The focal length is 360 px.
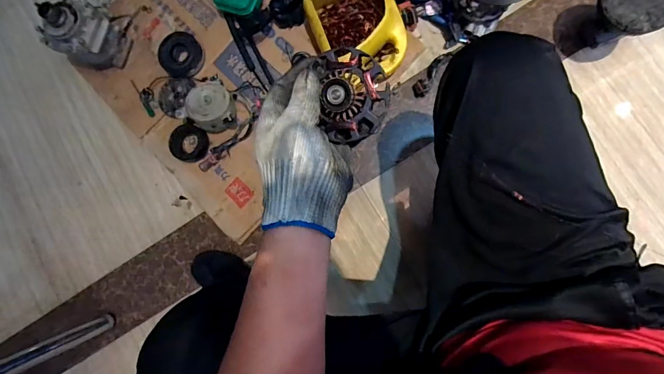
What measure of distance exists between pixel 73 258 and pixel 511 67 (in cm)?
106.9

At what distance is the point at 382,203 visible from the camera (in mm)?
807

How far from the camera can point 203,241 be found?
0.87 metres

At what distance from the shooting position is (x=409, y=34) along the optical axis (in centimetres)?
81.4

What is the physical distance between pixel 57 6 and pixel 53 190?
467mm

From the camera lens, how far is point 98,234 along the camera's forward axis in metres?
0.93

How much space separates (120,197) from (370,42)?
2.405 ft

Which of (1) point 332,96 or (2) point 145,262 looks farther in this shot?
(2) point 145,262

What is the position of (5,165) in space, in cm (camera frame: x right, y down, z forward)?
(-91.6, -6.2, 101.5)

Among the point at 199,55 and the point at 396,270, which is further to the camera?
the point at 199,55

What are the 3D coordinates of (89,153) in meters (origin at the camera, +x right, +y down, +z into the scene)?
(-0.645, -0.090, 0.959)

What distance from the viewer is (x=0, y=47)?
3.656ft

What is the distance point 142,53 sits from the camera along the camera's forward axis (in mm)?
952

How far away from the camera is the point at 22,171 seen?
1.00 metres

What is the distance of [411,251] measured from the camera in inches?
31.26

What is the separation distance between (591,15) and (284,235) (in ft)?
2.77

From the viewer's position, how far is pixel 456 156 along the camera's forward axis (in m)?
0.42

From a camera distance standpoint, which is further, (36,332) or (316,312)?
(36,332)

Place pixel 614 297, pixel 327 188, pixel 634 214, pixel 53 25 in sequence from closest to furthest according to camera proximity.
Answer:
1. pixel 327 188
2. pixel 614 297
3. pixel 634 214
4. pixel 53 25

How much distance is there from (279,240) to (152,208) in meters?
0.76

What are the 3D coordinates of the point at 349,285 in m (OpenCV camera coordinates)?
(0.040, 0.219, 0.799)

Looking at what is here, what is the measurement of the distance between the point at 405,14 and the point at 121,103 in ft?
2.48

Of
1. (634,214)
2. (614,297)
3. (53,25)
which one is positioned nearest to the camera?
(614,297)
